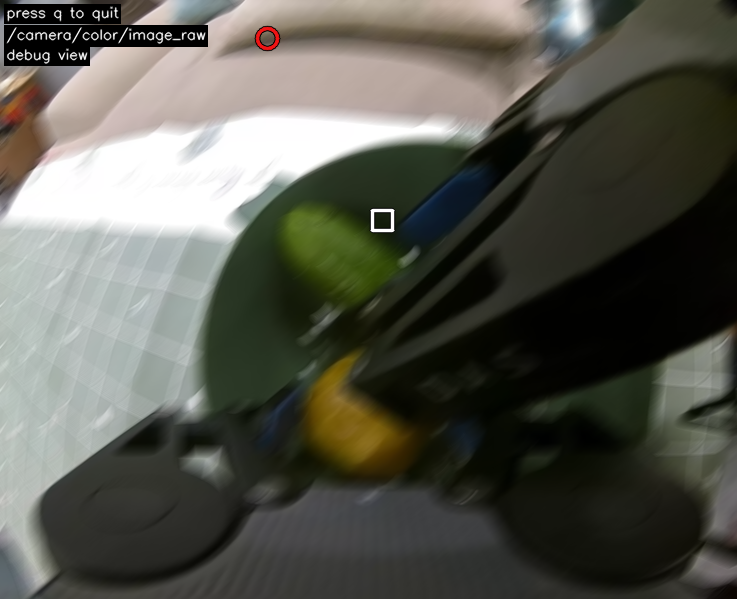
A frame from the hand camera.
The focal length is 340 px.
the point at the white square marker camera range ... 7.7 inches.
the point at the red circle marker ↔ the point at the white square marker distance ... 17.1 inches.
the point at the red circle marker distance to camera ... 15.1 inches.
